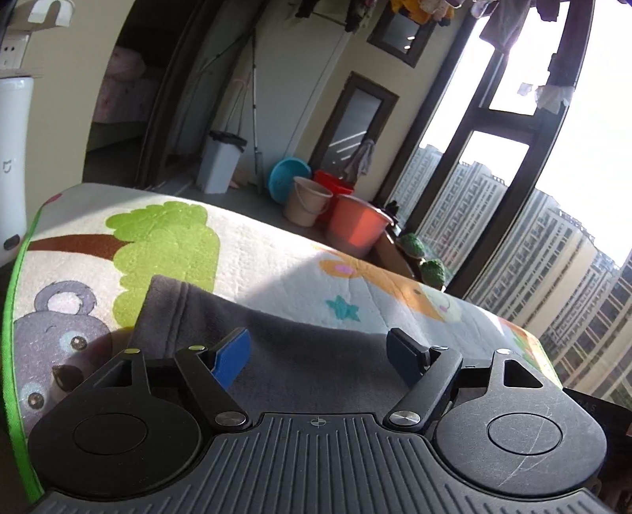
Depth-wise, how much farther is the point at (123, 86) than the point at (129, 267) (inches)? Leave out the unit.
41.7

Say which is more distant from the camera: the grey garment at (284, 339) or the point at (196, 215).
point at (196, 215)

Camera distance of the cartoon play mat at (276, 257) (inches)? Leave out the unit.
14.7

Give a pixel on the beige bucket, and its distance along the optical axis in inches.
(310, 199), 73.6 in

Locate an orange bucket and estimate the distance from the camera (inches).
(357, 229), 71.1 in

